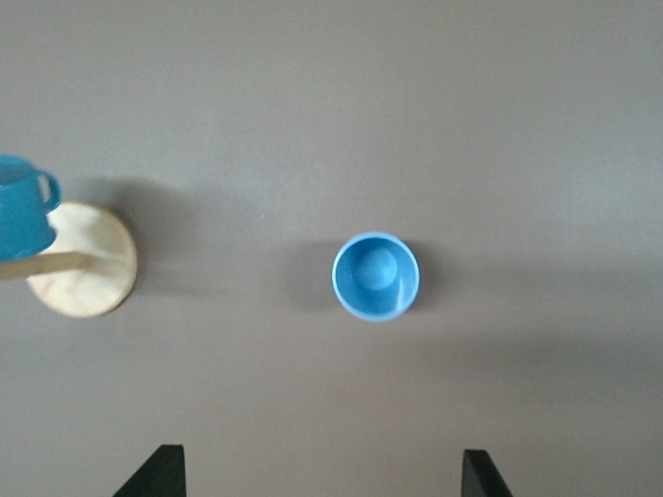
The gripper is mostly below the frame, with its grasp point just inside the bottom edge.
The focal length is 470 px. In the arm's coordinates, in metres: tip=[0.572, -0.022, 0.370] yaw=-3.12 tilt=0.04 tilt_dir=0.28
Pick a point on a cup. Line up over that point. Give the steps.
Cup: at (5, 204)
Going straight down, the gripper lands at: (359, 319)
Error right in the image ≈ -0.287 m
Error up in the image ≈ 0.123 m
Image right, in the arm's axes = (cos(yaw), sin(yaw)) = (cos(-3.12), sin(-3.12)) = (-1.000, -0.022)
Image up, in the arm's axes = (-sin(yaw), cos(yaw)) = (0.022, -1.000)
Move = error right * image right + error up * image up = -0.287 * (-1.000, -0.022) + 0.123 * (0.022, -1.000) = (0.290, -0.117) m
Goal = tip + move = (0.572, -0.022) + (0.290, -0.117) = (0.862, -0.139) m
Distance to move = sqrt(0.290^2 + (-0.117)^2) = 0.313 m
Lined up already (within 0.02 m)? 0.313 >= 0.02, so no
